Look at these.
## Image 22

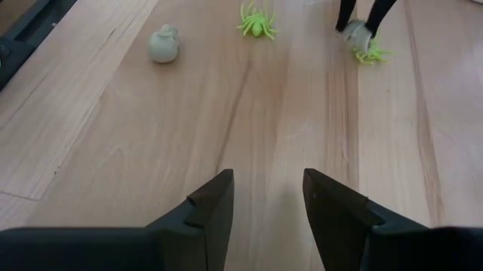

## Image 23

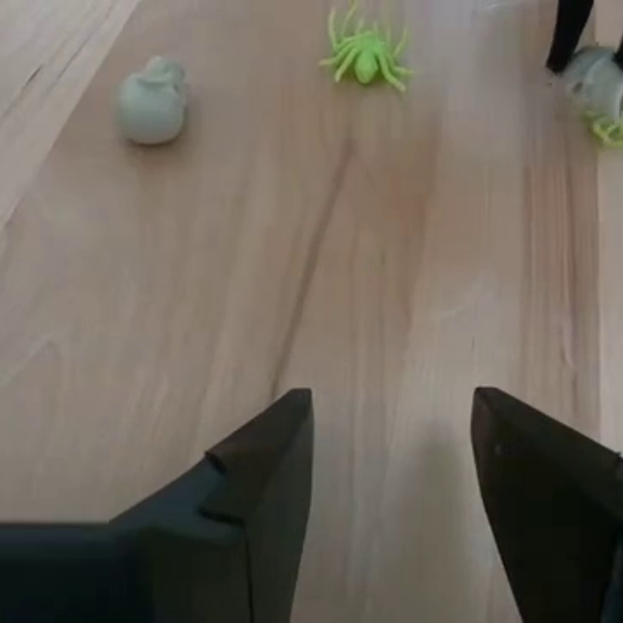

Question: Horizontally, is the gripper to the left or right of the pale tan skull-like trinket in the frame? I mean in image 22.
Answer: right

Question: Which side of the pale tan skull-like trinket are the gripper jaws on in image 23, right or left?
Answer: right

